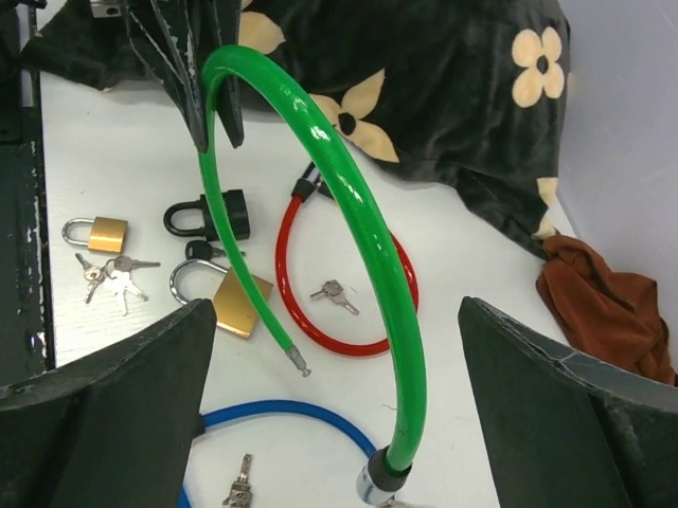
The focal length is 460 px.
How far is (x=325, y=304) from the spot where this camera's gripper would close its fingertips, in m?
0.374

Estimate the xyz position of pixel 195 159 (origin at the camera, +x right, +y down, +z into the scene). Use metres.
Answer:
(-0.171, -0.113, 0.546)

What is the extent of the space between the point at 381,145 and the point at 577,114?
0.351 metres

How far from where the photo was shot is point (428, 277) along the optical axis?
22.92 inches

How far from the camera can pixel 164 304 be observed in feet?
1.521

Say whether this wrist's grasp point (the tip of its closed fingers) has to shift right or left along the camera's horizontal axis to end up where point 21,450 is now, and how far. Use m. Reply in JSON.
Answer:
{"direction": "left", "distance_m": 0.041}

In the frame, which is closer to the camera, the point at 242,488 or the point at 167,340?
the point at 167,340

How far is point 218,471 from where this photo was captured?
1.365 feet

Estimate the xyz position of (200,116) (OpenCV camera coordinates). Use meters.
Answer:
(-0.074, -0.074, 0.247)

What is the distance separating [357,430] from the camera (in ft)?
1.528

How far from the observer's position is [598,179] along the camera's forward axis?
700 millimetres

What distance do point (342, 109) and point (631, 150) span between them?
419mm

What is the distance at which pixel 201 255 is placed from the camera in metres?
0.492

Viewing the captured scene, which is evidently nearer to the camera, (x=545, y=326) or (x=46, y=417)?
(x=46, y=417)

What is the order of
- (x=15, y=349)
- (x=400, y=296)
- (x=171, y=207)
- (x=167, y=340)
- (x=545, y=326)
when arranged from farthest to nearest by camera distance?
1. (x=545, y=326)
2. (x=171, y=207)
3. (x=15, y=349)
4. (x=400, y=296)
5. (x=167, y=340)

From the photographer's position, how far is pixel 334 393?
18.94 inches

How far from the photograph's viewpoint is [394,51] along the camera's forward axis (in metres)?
0.530

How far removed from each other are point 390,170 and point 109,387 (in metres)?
0.561

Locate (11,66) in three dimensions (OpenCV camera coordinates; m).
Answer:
(-0.358, -0.205, 0.499)

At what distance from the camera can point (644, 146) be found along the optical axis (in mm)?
630

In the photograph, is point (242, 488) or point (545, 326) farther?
point (545, 326)

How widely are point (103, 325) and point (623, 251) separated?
0.695 metres

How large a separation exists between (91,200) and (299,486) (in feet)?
1.184

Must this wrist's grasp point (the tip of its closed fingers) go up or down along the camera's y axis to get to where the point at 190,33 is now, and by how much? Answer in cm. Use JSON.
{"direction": "up", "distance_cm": 12.6}

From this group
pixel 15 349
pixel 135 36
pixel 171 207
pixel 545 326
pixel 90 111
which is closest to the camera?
pixel 135 36

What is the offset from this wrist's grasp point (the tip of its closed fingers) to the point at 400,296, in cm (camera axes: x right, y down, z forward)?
(2.2, -0.2, 1.2)

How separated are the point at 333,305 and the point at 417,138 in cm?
24.1
